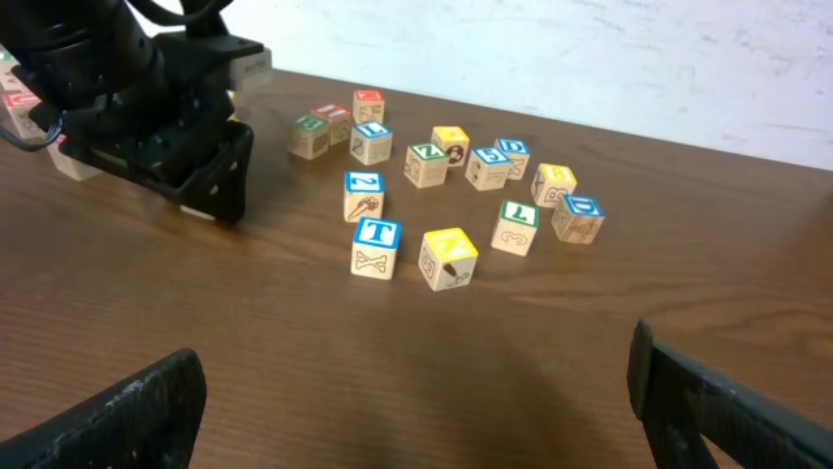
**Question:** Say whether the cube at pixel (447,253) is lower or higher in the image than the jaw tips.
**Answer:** higher

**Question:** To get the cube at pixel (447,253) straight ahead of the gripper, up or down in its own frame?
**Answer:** down

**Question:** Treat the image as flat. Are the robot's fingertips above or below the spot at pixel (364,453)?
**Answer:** above

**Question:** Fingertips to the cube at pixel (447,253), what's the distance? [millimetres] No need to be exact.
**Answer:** about 192 mm

